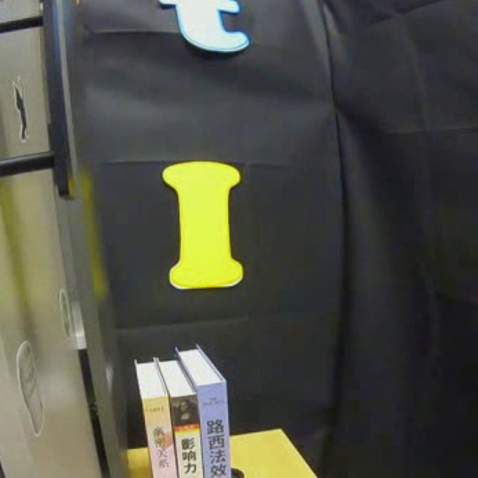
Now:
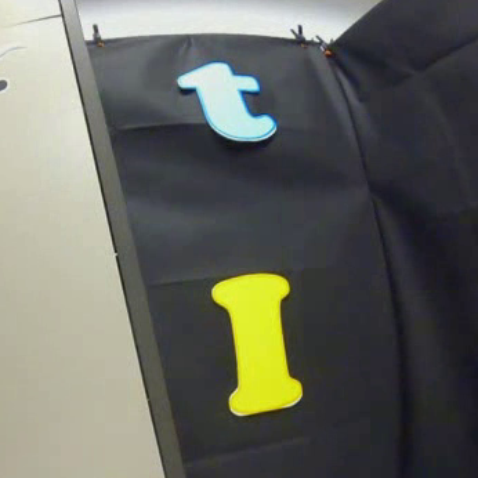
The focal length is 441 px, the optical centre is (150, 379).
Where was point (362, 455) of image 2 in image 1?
[297, 346]
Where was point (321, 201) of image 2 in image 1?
[283, 107]
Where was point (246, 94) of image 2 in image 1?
[225, 13]
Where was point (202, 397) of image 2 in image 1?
[142, 266]
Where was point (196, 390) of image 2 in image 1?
[137, 259]
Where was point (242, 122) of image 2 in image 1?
[216, 35]
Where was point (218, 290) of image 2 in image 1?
[170, 173]
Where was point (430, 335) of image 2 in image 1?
[374, 240]
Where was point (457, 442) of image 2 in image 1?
[392, 345]
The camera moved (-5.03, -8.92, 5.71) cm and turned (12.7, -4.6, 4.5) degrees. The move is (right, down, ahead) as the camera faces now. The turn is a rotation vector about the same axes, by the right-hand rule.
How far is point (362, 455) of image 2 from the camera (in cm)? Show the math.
Same point in image 1: (297, 346)
Lens distortion: too large to triangulate
Depth by eye ≈ 86.0 cm
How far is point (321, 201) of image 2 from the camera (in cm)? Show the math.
Same point in image 1: (283, 107)
Lens distortion: too large to triangulate
Depth by eye ≈ 81.2 cm
